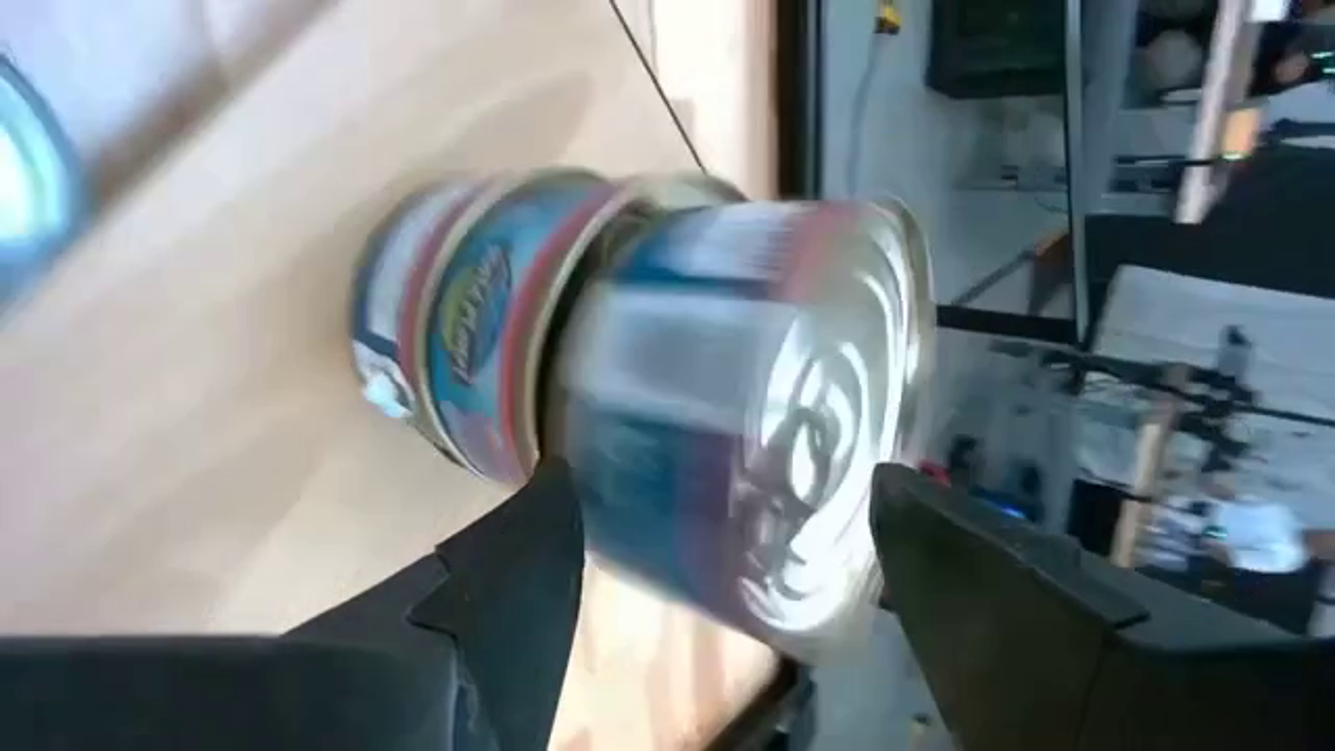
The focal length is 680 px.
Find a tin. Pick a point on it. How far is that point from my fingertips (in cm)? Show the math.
Where the fingertips would meet: pixel (743, 495), depth ≈ 10.9 cm
Tin: pixel (747, 347), depth ≈ 10.5 cm
Forward = object depth - fingertip depth = 10.5 - 10.9 = -0.4 cm
Right of the fingertips ≈ 0.0 cm
Down from the fingertips ≈ -2.4 cm
Straight-line distance = sqrt(forward^2 + right^2 + down^2) = sqrt((-0.4)^2 + 0.0^2 + (-2.4)^2) = 2.4 cm
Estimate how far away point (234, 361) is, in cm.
15.9
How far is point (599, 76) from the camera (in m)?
0.22
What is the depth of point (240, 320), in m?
0.16
